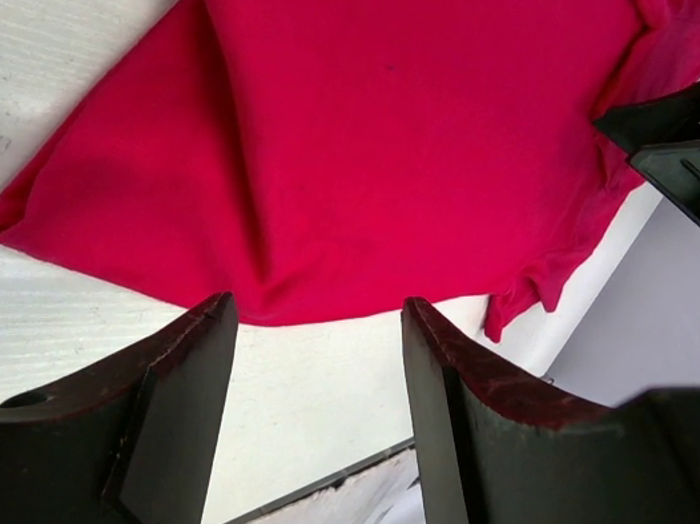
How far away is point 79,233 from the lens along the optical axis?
15.7 centimetres

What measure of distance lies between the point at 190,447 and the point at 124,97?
0.10m

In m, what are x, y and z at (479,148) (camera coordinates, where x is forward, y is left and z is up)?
(0.307, -0.076, 0.067)

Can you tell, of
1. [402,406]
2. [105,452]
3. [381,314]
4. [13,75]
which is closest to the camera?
[105,452]

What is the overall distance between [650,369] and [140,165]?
2.925ft

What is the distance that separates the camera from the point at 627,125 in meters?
0.41

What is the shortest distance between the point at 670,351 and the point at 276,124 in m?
0.84

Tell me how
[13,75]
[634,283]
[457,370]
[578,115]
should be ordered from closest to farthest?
[457,370]
[13,75]
[578,115]
[634,283]

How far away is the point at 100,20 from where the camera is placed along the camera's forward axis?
0.439 feet

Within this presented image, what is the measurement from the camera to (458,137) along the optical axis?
28.4 cm

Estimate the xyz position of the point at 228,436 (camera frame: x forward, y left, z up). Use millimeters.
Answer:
(293, 68, -98)

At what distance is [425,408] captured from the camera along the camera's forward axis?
109 mm

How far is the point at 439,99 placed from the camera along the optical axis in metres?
0.25

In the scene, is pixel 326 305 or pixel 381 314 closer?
pixel 326 305

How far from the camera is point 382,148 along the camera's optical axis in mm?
243

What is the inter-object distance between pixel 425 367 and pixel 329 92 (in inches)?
5.07

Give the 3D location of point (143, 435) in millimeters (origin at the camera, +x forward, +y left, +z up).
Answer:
(79, 32, -27)

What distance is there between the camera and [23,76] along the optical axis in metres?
0.13

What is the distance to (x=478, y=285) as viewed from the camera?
422mm

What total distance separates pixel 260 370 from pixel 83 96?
174 millimetres

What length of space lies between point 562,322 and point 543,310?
0.14 meters

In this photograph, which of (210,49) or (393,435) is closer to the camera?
(210,49)

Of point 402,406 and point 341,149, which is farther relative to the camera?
point 402,406
